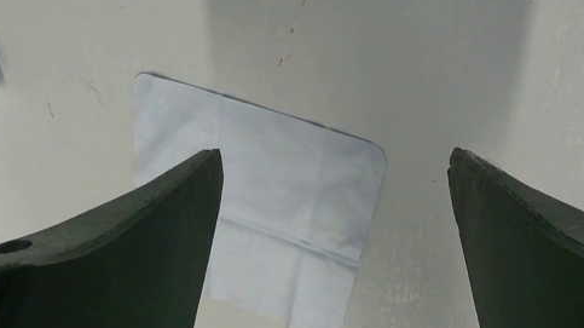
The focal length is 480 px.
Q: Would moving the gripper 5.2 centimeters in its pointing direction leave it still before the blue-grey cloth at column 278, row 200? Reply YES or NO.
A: NO
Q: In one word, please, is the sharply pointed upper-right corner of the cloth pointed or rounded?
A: Rounded
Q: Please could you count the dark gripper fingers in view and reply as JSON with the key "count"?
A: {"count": 2}
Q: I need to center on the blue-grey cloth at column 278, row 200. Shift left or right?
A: left
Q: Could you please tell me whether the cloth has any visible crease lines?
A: Yes, the cloth has visible crease lines.
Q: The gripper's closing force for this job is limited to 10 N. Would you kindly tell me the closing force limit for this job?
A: The closing force limit for this job is 10 N.
